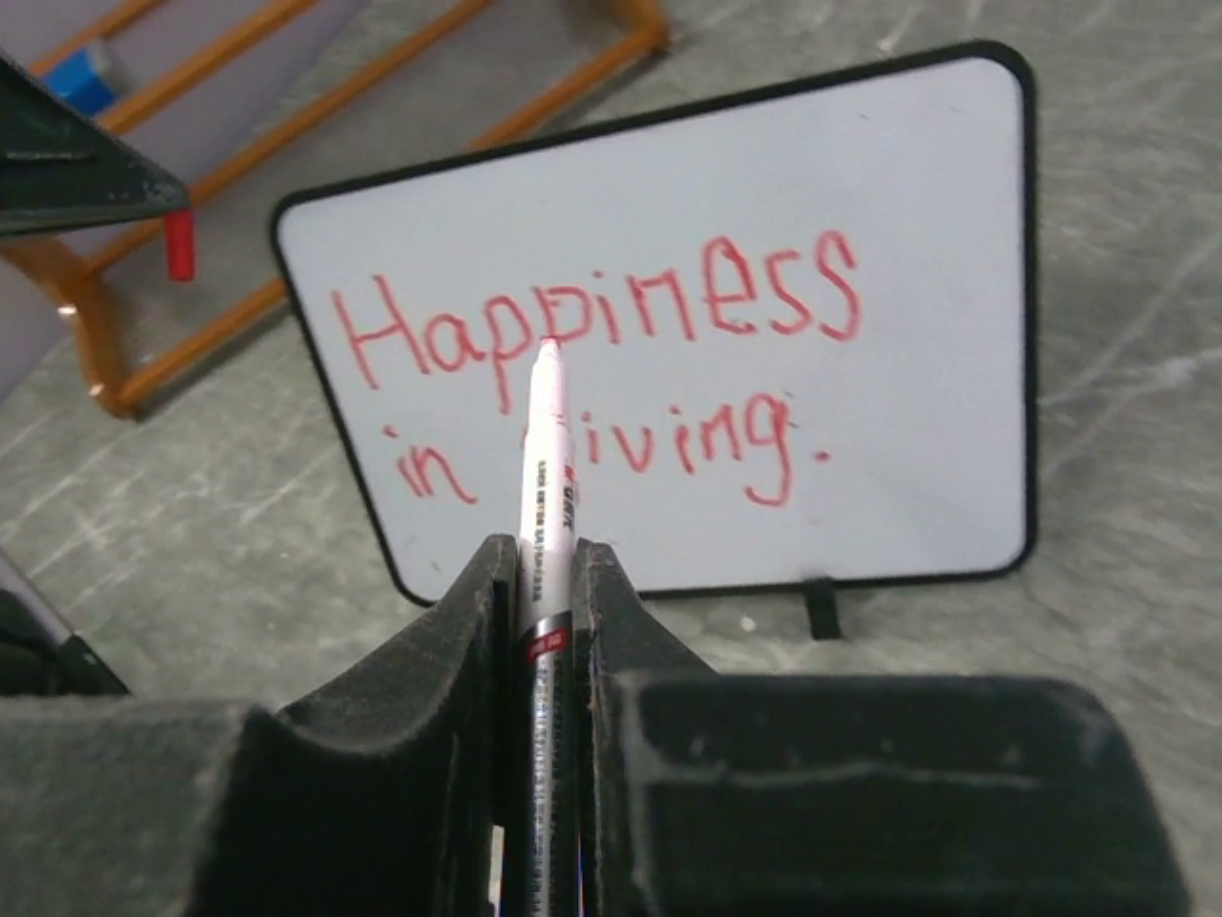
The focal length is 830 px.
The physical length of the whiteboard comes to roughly 295 mm.
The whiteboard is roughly 205 mm across.
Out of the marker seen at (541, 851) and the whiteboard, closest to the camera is the marker.
